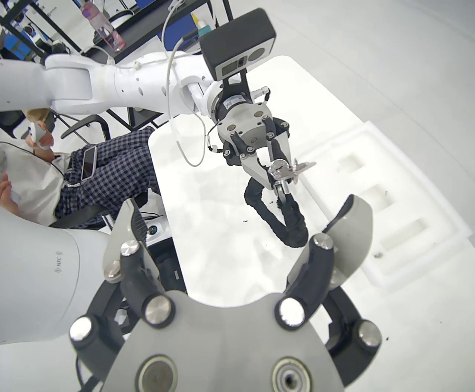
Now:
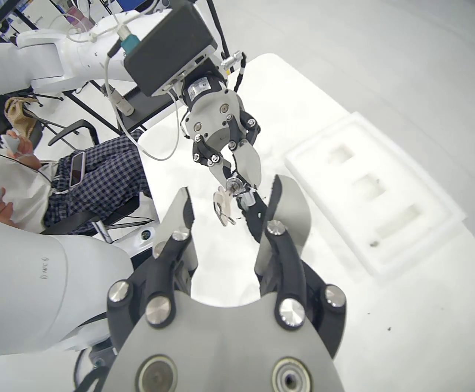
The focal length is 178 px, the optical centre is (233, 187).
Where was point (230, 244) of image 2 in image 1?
[236, 246]
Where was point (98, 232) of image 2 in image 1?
[106, 225]
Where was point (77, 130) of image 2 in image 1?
[89, 124]
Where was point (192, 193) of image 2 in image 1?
[200, 193]
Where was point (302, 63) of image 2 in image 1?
[315, 64]
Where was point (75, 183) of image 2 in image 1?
[86, 177]
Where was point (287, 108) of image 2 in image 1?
[298, 113]
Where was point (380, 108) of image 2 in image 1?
[393, 114]
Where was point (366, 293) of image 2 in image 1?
[367, 303]
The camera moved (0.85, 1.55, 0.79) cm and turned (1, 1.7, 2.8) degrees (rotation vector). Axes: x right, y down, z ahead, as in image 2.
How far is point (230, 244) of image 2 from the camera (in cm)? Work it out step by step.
Same point in image 1: (236, 246)
Lens distortion: small
Without the rotation = (236, 246) rotated by (-1, -1.7, -2.8) degrees = (234, 249)
Disparity in y = 249 - 244 = 5 px, too small to triangulate
Estimated depth: about 43.6 cm
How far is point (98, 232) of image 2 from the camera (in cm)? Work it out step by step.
Same point in image 1: (106, 225)
Lens distortion: small
Without the rotation = (106, 225) rotated by (-1, -1.7, -2.8) degrees = (99, 236)
Disparity in y = 236 - 232 = 4 px, too small to triangulate
Estimated depth: about 78.5 cm
